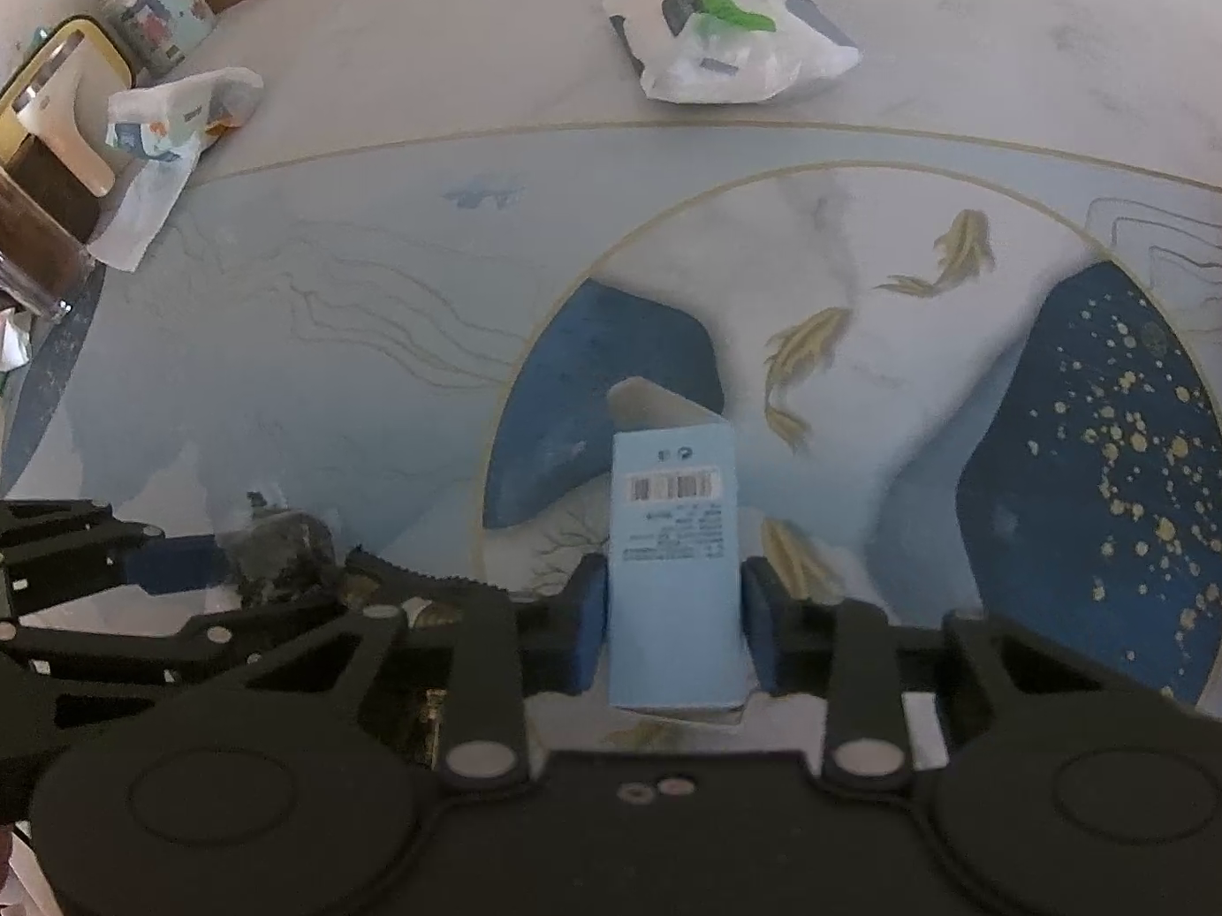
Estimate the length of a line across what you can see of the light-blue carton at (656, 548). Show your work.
True size ≈ 2.8 cm
Edge pixels: (608, 549), (738, 547)
Size in pixels = sqrt((738 - 608)^2 + (549 - 547)^2) = 130 px
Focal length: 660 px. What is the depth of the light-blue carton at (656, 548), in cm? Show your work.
Depth = focal length * true size / size in pixels = 660 * 2.8 / 130 = 14.2 cm
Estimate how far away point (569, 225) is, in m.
0.243
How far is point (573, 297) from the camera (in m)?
0.228
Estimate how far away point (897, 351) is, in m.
0.198
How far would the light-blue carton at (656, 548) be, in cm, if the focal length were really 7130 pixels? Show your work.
Depth = focal length * true size / size in pixels = 7130 * 2.8 / 130 = 153.6 cm
